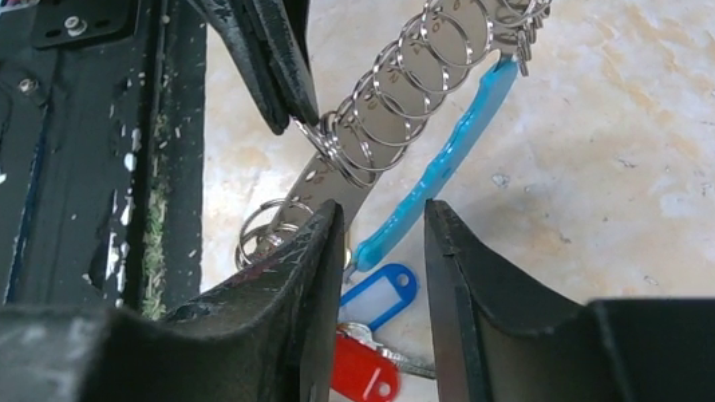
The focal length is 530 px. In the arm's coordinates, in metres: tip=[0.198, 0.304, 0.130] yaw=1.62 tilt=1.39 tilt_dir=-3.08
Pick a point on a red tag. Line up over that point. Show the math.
Red tag: at (366, 379)
Spot straight below the gripper: (414, 300)
Error right in the picture ~ -0.021 m
Error up in the picture ~ -0.034 m
Picture right, in the arm's axes = (cos(yaw), sin(yaw)) = (cos(1.62), sin(1.62)) = (-0.049, 0.999)
Picture up, in the arm's axes = (-sin(yaw), cos(yaw)) = (-0.999, -0.049)
Move = error right * picture right + error up * picture up = -0.021 * (-0.049, 0.999) + (-0.034) * (-0.999, -0.049) = (0.035, -0.019) m
New position = tip + move = (0.198, 0.304) + (0.035, -0.019) = (0.233, 0.285) m
Distance to move = sqrt(0.035**2 + (-0.019)**2) = 0.040 m
Lined up to begin with (within 0.02 m)? 0.040 >= 0.02, so no
